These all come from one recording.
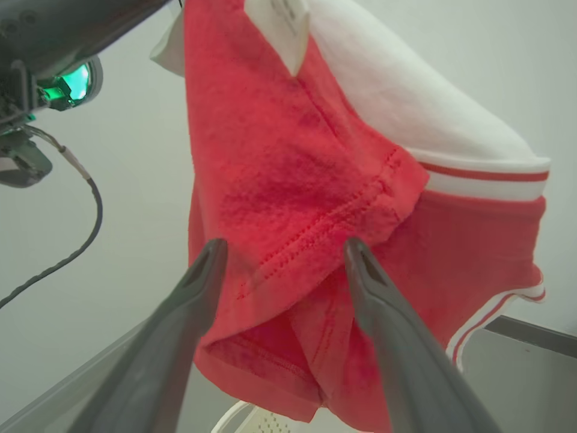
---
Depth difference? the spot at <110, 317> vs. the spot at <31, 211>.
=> 13.1 centimetres
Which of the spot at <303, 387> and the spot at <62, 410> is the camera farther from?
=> The spot at <62, 410>
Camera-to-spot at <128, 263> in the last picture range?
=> 67.7 centimetres
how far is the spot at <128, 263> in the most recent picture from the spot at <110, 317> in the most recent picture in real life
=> 13.0 centimetres
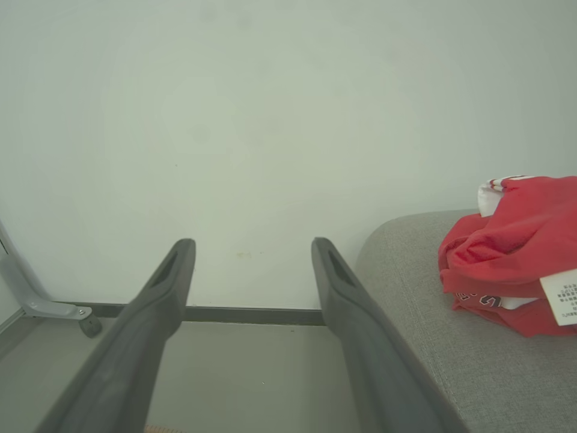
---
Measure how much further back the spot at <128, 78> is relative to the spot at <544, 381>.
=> 29.7 centimetres
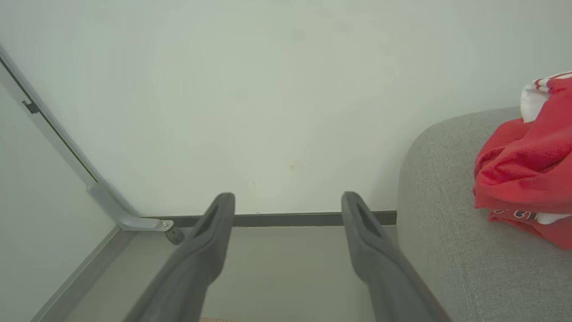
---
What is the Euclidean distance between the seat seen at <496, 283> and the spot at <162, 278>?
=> 25.7 centimetres
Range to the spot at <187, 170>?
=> 73.9 centimetres
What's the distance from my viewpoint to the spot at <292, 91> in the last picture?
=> 54.1 centimetres
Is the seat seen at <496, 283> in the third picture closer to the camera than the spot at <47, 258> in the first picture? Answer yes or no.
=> Yes
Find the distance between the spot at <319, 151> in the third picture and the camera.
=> 60.3 centimetres
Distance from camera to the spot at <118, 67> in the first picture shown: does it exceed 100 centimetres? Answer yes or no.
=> No
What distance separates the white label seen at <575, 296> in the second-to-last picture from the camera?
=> 17.2 centimetres
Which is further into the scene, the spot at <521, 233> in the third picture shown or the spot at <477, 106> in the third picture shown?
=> The spot at <477, 106> in the third picture shown
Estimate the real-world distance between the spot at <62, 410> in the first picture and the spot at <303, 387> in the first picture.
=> 74.7 centimetres
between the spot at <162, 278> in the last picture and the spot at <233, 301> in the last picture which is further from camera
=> The spot at <233, 301> in the last picture
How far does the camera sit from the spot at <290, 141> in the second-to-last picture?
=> 53.1 centimetres
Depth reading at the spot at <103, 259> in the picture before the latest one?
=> 68.6 centimetres
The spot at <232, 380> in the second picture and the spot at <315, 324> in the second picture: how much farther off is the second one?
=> 11.7 centimetres
